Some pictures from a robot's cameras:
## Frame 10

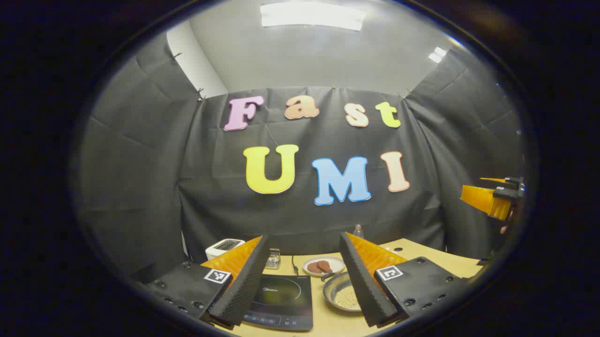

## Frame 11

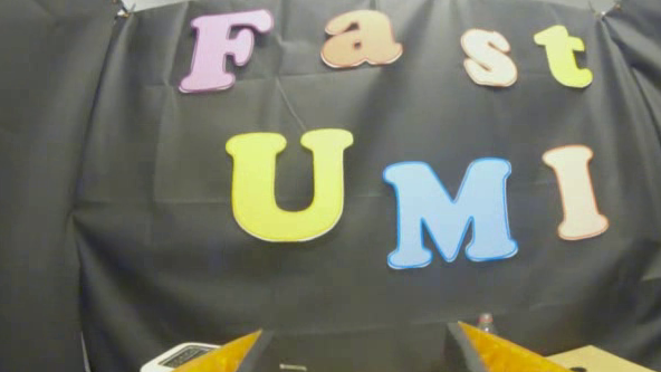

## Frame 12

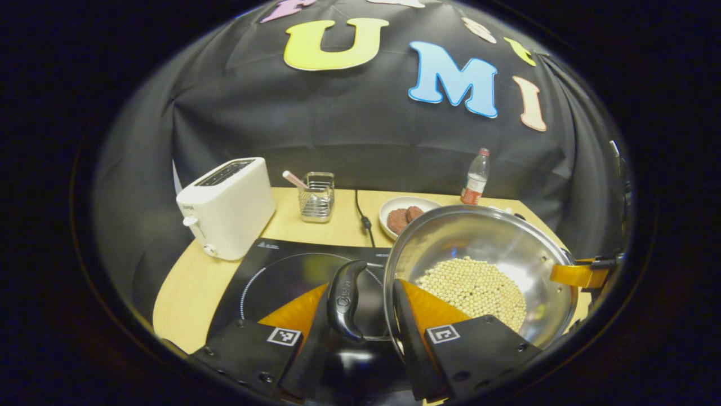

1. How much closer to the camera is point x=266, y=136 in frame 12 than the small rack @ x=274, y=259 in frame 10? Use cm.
16.5 cm
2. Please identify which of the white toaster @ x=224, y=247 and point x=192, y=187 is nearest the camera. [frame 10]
The white toaster @ x=224, y=247
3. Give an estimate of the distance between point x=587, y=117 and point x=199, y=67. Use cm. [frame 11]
127.2 cm
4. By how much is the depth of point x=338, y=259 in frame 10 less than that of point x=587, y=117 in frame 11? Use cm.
27.2 cm
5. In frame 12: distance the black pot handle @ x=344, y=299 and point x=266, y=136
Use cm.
57.1 cm
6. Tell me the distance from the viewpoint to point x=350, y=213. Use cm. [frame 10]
84.2 cm
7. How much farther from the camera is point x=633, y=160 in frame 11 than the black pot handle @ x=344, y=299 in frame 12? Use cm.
71.7 cm
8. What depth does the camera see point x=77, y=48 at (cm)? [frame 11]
89.8 cm
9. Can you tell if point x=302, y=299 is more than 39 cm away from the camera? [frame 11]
Yes
